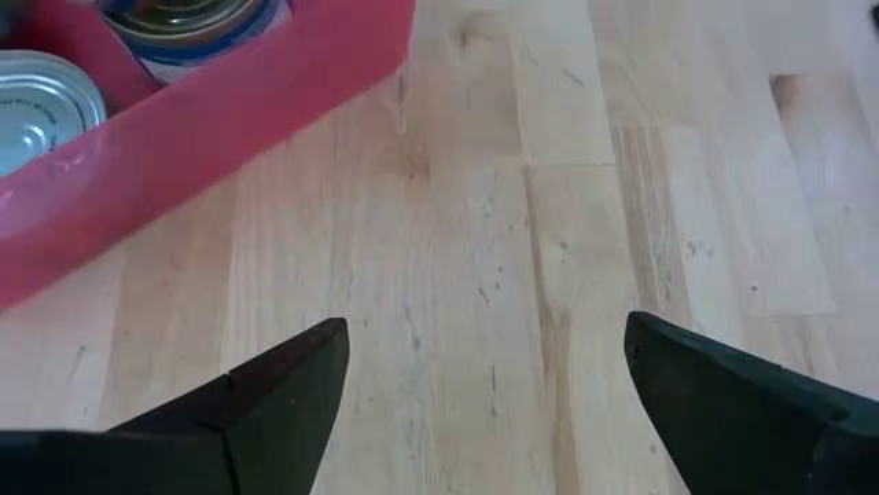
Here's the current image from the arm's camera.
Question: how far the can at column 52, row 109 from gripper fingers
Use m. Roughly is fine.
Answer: 0.20 meters

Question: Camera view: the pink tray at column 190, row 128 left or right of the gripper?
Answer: left

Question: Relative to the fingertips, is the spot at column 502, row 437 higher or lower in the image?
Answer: lower

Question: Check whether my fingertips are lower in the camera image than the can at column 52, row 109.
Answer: yes

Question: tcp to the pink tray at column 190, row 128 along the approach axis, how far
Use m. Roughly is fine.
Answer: 0.08 meters

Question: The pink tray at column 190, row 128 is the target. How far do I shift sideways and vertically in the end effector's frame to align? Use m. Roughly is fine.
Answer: left by 0.11 meters, up by 0.04 meters

